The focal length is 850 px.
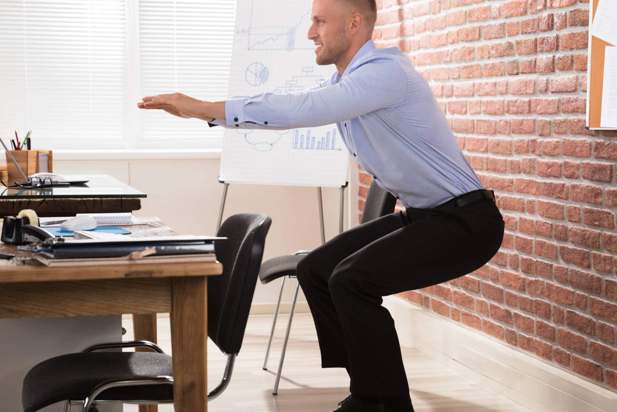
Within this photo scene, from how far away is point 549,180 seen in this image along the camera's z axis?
9.82 ft

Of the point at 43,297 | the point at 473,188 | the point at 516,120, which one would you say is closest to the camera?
the point at 43,297

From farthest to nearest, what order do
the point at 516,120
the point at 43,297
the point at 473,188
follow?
the point at 516,120 → the point at 473,188 → the point at 43,297

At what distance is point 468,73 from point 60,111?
95.6 inches

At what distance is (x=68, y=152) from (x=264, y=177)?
1178 mm

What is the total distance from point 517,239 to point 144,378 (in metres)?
1.88

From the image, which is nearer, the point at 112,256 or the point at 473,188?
the point at 112,256

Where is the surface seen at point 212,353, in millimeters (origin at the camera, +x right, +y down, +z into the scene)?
(-444, 679, 3903)

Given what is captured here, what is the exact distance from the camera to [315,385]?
11.3 feet

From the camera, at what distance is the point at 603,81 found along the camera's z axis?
2639 millimetres

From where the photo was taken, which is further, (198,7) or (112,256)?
(198,7)

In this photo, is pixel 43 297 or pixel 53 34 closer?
pixel 43 297

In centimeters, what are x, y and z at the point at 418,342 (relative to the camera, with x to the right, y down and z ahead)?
(53, 65, 404)

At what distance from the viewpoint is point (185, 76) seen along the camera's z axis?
499 cm

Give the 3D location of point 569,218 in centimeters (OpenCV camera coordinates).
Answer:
(89, 4, 289)

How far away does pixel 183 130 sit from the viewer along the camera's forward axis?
5.01 metres

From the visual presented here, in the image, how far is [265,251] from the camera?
5.02 metres

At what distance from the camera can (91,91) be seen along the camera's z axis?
4890 mm

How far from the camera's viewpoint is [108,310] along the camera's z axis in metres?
1.60

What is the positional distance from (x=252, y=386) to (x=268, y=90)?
1637mm

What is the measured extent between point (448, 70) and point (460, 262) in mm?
1398

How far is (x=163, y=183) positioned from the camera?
4836mm

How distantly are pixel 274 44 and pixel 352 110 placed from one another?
6.25 ft
